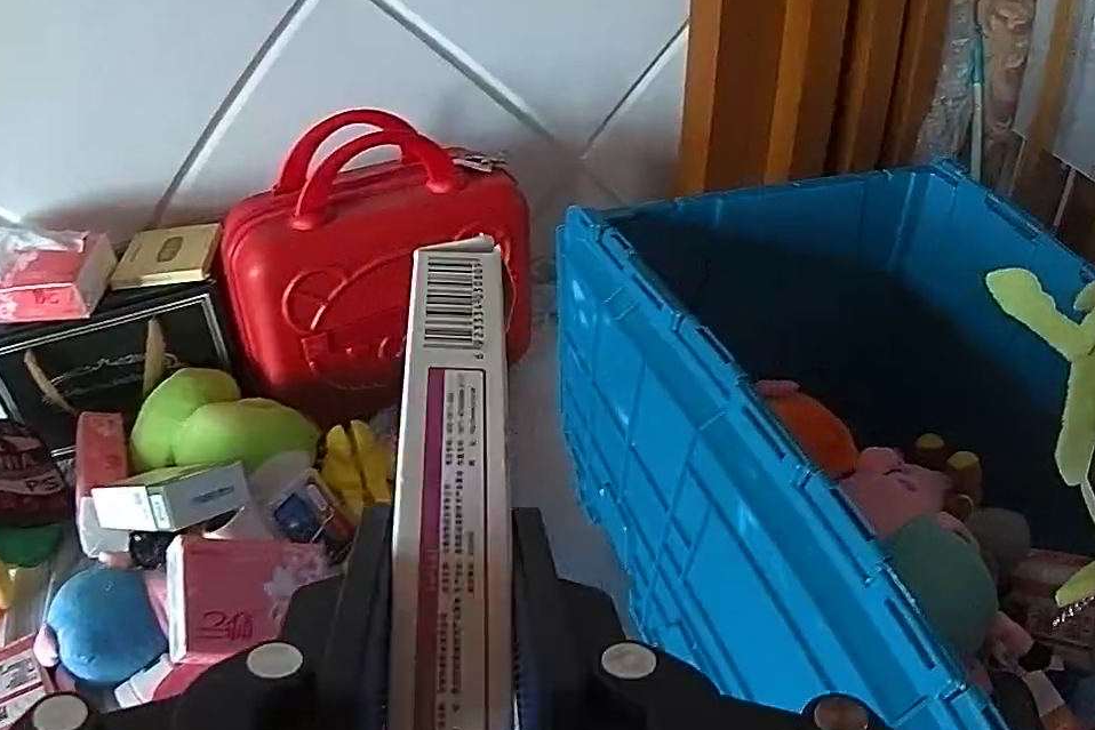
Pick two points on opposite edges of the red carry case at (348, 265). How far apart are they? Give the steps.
Actual size ≈ 29.8 cm
Opposite edges: (233, 309), (524, 199)
Size in pixels = √((524 - 233)² + (309 - 199)²) = 311 px
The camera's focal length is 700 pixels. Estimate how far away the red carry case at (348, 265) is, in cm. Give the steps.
Depth = focal length × actual size / size in pixels = 700 × 29.8 / 311 = 67.1 cm
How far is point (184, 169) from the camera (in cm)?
72.9
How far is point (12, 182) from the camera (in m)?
0.649
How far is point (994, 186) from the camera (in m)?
1.048
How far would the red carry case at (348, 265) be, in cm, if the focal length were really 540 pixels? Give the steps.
Depth = focal length × actual size / size in pixels = 540 × 29.8 / 311 = 51.7 cm
